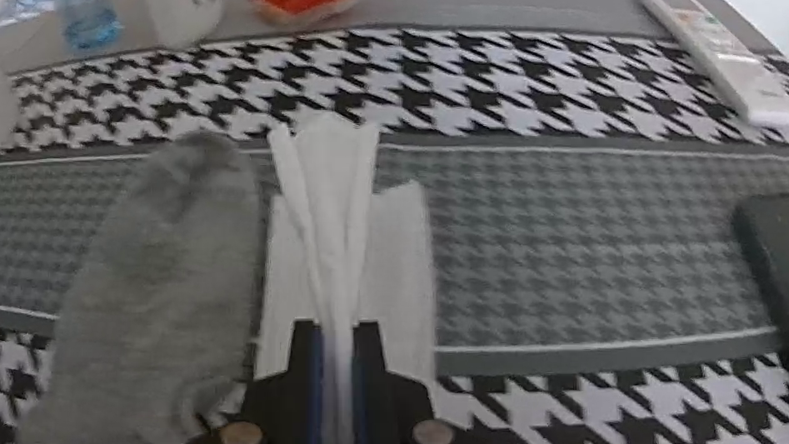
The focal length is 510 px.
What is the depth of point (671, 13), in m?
0.29
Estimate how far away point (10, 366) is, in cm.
17.2
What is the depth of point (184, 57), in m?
0.34
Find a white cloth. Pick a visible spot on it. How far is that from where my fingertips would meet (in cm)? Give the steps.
Where the fingertips would meet: pixel (338, 344), depth ≈ 12.9 cm
White cloth: pixel (344, 277), depth ≈ 13.7 cm
Ahead = object depth − fingertip depth = 13.7 − 12.9 = 0.8 cm
Right of the fingertips ≈ 0.2 cm
Down from the fingertips ≈ -1.7 cm
Straight-line distance = √(ahead² + right² + down²) = √(0.8² + 0.2² + (-1.7)²) = 1.9 cm
